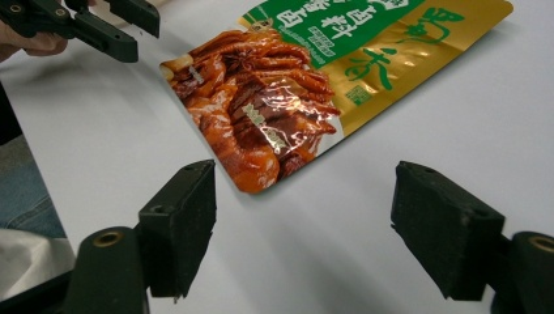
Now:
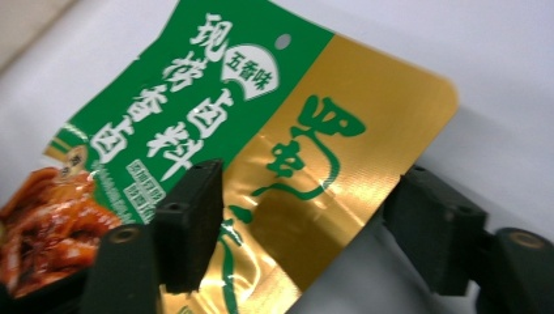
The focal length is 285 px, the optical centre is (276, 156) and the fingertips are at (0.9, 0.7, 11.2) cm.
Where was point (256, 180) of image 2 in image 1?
[398, 37]
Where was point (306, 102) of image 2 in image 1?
[427, 10]
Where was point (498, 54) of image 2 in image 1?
out of view
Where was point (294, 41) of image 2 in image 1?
out of view
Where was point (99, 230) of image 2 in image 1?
[292, 53]
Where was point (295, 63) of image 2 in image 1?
out of view
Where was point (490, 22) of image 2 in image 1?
out of view
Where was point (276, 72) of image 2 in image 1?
out of view
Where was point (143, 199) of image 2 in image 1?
[320, 44]
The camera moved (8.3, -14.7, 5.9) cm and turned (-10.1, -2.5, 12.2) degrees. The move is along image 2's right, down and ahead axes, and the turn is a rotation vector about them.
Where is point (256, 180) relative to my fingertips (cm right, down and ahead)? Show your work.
Match in image 1: (398, 37)
Lens distortion: small
Without the rotation = (398, 37) rotated by (10.1, 2.5, -12.2) degrees = (390, -59)
Disparity in y = -59 − 180 = -239 px
Pixels from centre = -59 − 156 = -215 px
Depth = (focal length × move down − pixels from centre × move ahead) ÷ disparity = (285 × (-14.7) − (-215) × 5.9) ÷ (-239) = (-4189.5 − (-1268.5)) ÷ (-239) = -2921 ÷ (-239) = 12.2 cm
Right of the camera = (x − centre x) × depth ÷ focal length = (256 − 276) × 12.2 ÷ 285 = -0.9 cm
Down from the camera = (y − centre y) × depth ÷ focal length = (180 − 156) × 12.2 ÷ 285 = 1.0 cm
From the fingertips = (right, down, depth) − fingertips = (-0.9, 1.0, 12.2) − (0.9, 0.7, 11.2) = (-1.8, 0.3, 1.0) cm
Between the fingers? maybe
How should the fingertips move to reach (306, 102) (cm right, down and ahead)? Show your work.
Match in image 1: (427, 10)
Lens distortion: small
Without the rotation = (427, 10) rotated by (10.1, 2.5, -12.2) degrees = (419, -101)
Disparity in y = -101 − 102 = -203 px
Pixels from centre = -101 − 156 = -257 px
Depth = (focal length × move down − pixels from centre × move ahead) ÷ disparity = (285 × (-14.7) − (-257) × 5.9) ÷ (-203) = (-4189.5 − (-1516.3)) ÷ (-203) = -2673.2 ÷ (-203) = 13.2 cm
Right of the camera = (x − centre x) × depth ÷ focal length = (306 − 276) × 13.2 ÷ 285 = 1.4 cm
Down from the camera = (y − centre y) × depth ÷ focal length = (102 − 156) × 13.2 ÷ 285 = -2.5 cm
From the fingertips = (right, down, depth) − fingertips = (1.4, -2.5, 13.2) − (0.9, 0.7, 11.2) = (0.5, -3.2, 2.0) cm
Between the fingers? no
